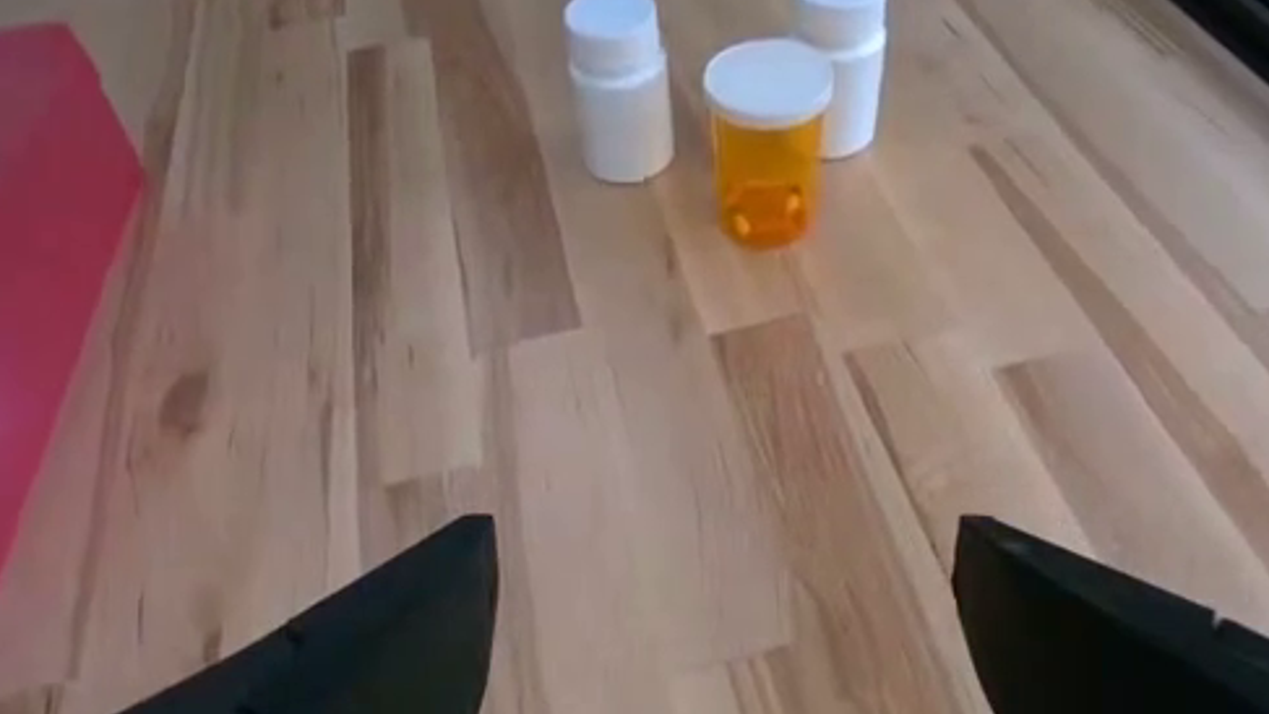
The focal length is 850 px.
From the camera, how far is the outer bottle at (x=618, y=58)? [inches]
Around 12.6 in.
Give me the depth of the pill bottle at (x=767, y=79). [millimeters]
Around 294 mm.
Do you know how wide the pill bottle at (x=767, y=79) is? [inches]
Around 1.4 in.
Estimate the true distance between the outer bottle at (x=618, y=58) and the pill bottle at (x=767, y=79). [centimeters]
Around 6.1 cm.
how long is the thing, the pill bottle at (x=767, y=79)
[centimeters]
Around 7.5 cm.
